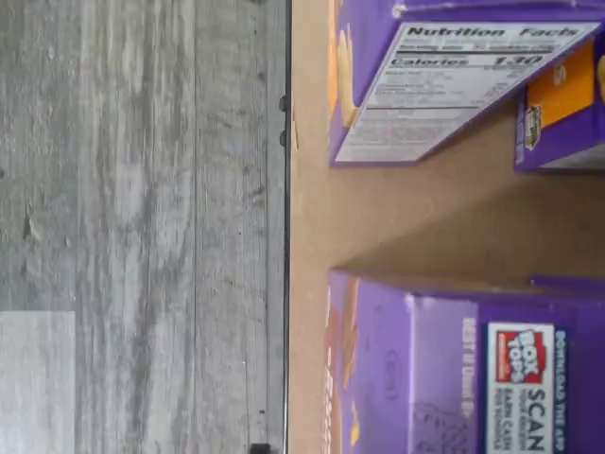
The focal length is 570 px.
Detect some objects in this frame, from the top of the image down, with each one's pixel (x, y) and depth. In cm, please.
- purple cardboard box: [405, 78], 15.1 cm
- purple cardboard box: [561, 121], 25.7 cm
- purple cardboard box: [406, 371], 11.0 cm

